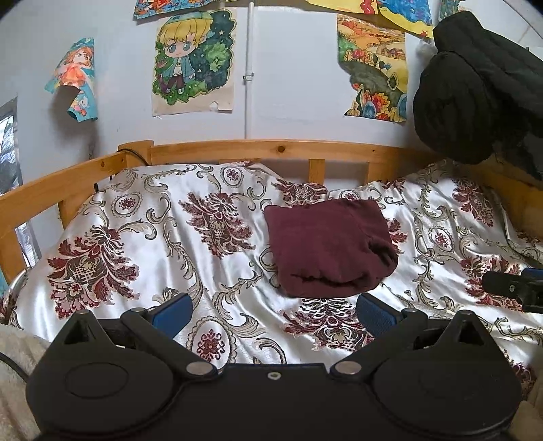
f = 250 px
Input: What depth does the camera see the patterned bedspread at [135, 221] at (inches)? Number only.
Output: 15.6
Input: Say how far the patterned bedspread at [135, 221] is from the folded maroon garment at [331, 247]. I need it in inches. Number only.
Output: 13.9
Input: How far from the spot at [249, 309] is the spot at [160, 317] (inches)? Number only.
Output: 10.0
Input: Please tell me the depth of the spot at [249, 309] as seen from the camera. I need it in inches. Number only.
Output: 13.7
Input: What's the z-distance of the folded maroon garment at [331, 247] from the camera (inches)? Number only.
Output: 18.1
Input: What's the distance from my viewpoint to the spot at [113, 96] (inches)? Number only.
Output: 24.1
